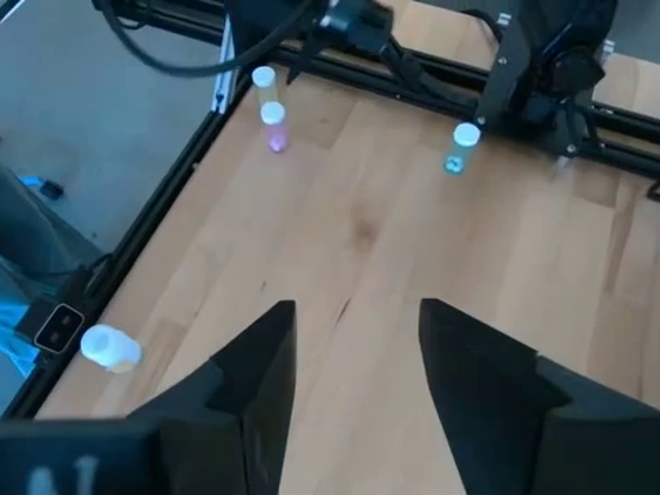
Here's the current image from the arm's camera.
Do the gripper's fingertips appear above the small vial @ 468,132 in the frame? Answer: no
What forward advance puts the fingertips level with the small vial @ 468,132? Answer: approx. 15.6 inches
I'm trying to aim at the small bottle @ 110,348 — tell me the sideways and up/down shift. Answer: left: 8.0 inches, down: 6.9 inches
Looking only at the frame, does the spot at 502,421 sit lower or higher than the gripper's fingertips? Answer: lower
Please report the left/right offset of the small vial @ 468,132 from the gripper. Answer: right: 5.8 inches
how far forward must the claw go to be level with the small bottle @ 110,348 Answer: approx. 9.6 inches
